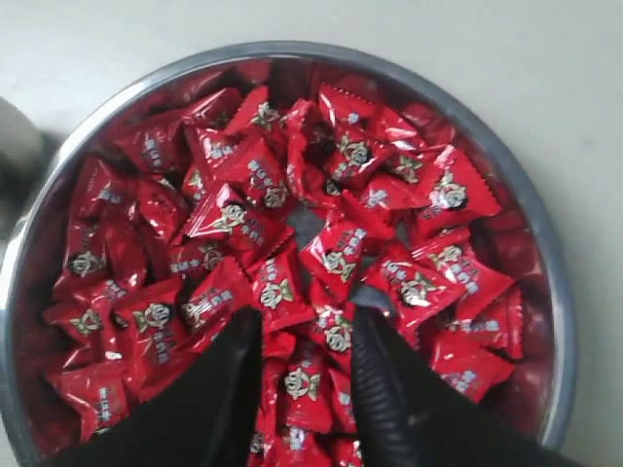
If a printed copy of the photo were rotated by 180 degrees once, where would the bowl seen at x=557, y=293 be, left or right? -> left
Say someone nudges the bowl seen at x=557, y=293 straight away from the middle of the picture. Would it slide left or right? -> right
